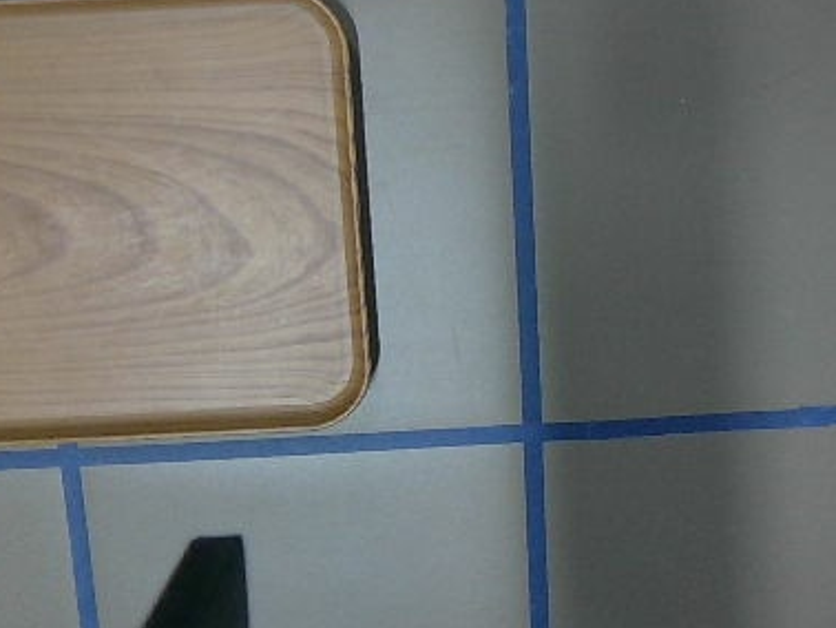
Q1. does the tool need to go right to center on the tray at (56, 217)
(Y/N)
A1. N

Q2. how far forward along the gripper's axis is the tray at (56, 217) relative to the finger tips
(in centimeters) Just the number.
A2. 36

